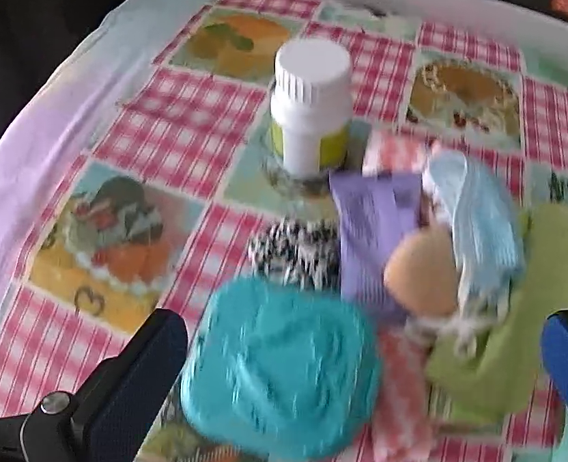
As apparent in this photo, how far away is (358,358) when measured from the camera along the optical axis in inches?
6.87

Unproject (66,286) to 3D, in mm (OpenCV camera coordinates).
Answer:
(-161, 42, 277)

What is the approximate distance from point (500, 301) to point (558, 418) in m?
0.107

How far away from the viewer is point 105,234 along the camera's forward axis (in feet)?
0.970

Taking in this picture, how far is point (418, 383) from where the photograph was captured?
0.706 ft

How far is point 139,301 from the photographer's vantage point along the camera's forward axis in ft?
0.896

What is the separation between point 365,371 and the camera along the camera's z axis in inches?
6.87

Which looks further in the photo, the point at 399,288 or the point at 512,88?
the point at 512,88

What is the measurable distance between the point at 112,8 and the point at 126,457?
0.761 m

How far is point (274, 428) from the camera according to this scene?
161mm

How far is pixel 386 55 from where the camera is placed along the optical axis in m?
0.385

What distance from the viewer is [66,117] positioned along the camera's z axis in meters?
0.355

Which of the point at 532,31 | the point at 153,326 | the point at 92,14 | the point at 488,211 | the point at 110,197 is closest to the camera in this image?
the point at 153,326

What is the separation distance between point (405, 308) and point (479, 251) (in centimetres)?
5.3

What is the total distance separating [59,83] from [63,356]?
0.923 feet

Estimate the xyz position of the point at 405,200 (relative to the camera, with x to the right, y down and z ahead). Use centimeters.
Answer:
(7.5, -1.9, 25.2)

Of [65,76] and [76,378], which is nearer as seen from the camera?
[76,378]

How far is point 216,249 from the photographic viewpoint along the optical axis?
295 mm

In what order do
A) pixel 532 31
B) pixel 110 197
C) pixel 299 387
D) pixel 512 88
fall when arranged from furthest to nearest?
pixel 532 31
pixel 512 88
pixel 110 197
pixel 299 387

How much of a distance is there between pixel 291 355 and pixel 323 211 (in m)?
0.151

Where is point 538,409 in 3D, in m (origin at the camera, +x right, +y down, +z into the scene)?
(0.160, 0.123, 0.222)

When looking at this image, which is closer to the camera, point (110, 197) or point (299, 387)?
point (299, 387)

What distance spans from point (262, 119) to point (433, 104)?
0.515ft
